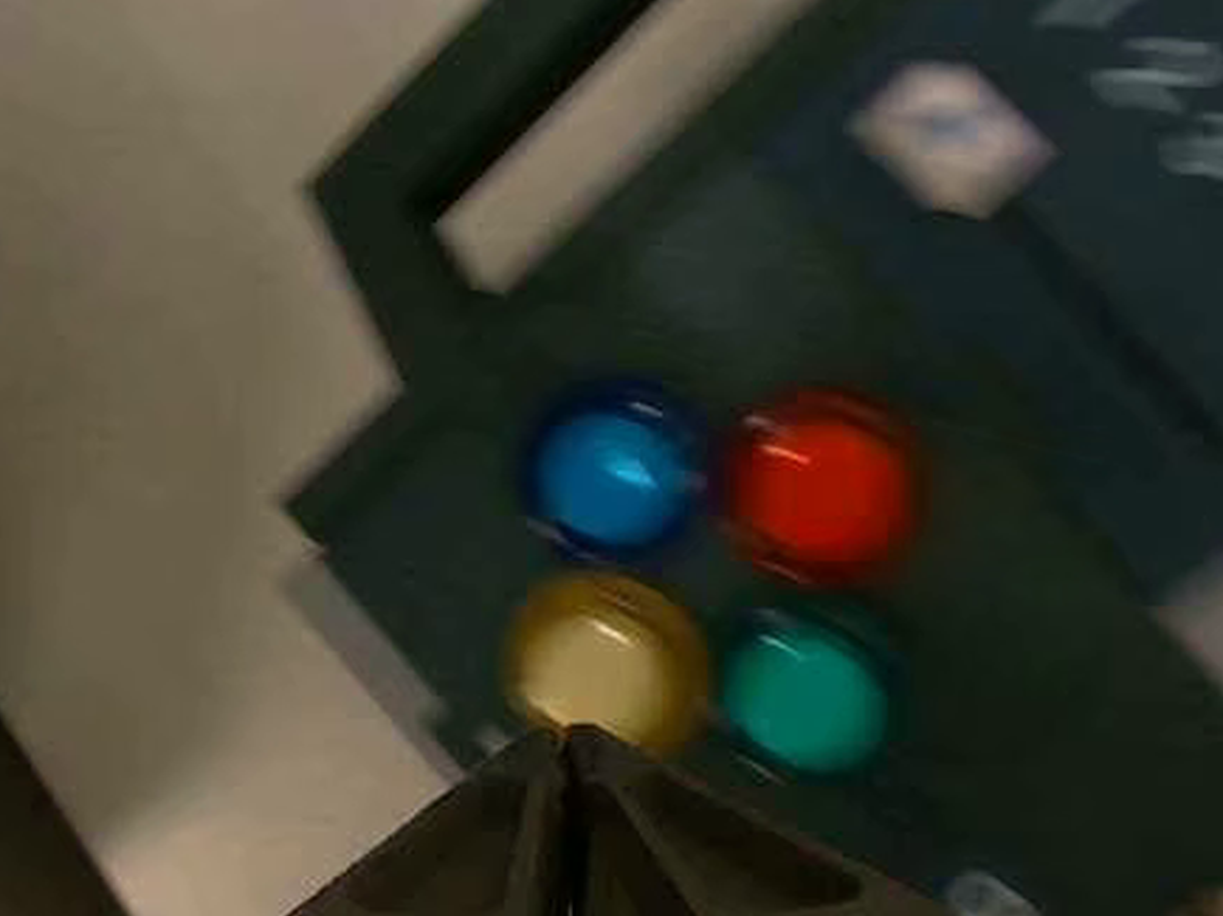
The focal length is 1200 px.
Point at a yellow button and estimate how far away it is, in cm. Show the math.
Pixel: (607, 658)
Edges: (510, 633), (707, 682)
Size in the image = sqrt((707 - 510)^2 + (682 - 633)^2) = 203 px
Actual size ≈ 3.4 cm
Depth = focal length * actual size / size in the image = 1200 * 3.4 / 203 = 20.1 cm
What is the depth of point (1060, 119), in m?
0.178
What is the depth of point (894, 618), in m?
0.195
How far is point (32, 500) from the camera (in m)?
0.330
